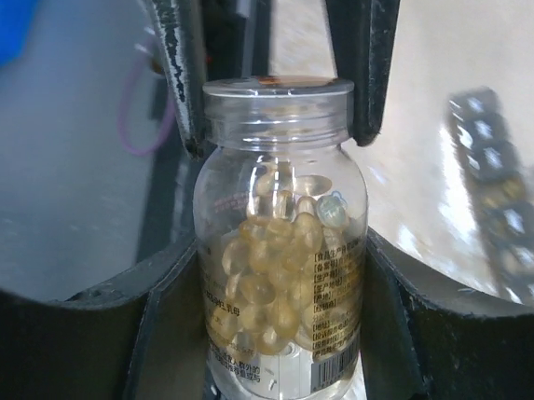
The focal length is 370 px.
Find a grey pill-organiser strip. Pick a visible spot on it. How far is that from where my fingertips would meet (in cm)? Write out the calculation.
Where the fingertips would meet: at (284, 226), depth ≈ 14.9 cm
Grey pill-organiser strip: at (507, 217), depth ≈ 31.3 cm
Ahead = object depth - fingertip depth = 31.3 - 14.9 = 16.4 cm
Right of the fingertips ≈ 19.1 cm
Down from the fingertips ≈ 1.3 cm
Total distance = √(ahead² + right² + down²) = √(16.4² + 19.1² + 1.3²) = 25.2 cm
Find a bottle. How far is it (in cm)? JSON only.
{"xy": [281, 194], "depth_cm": 8.9}
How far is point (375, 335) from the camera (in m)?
0.101
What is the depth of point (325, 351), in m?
0.099
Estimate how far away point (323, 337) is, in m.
0.097
